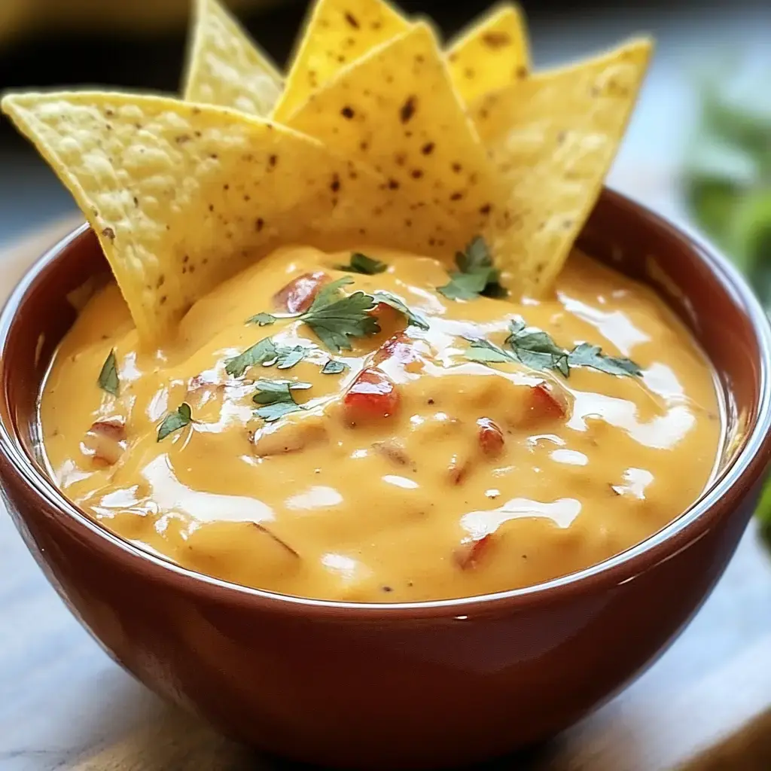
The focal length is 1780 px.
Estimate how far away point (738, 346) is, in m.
0.296
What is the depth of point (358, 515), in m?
0.247
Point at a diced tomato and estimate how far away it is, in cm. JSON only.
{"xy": [371, 397], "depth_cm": 25.9}
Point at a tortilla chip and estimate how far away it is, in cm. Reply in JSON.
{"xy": [555, 156], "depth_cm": 31.9}
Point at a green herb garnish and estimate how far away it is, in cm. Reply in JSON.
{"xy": [546, 353], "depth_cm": 28.0}
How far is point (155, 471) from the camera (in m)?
0.258
